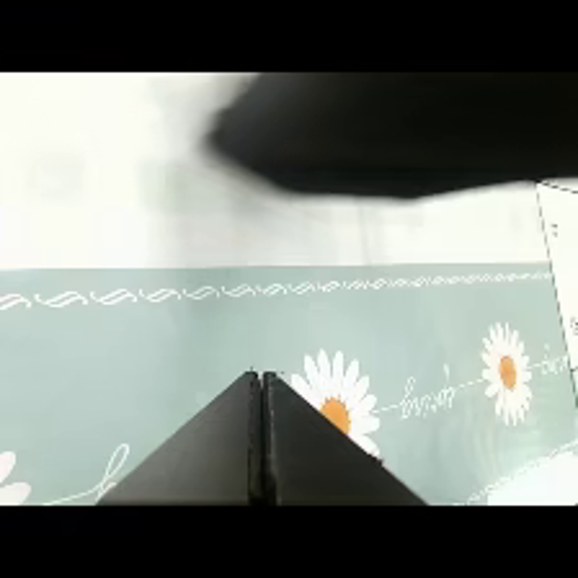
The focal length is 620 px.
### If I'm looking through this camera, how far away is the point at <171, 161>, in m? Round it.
Maybe 0.44 m.

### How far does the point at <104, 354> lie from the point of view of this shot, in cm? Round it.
Maybe 38 cm.

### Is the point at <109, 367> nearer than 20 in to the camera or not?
yes

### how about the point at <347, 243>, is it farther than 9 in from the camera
yes

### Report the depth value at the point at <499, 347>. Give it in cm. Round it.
Depth: 71 cm.

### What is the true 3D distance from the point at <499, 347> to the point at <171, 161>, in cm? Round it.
It's about 46 cm.

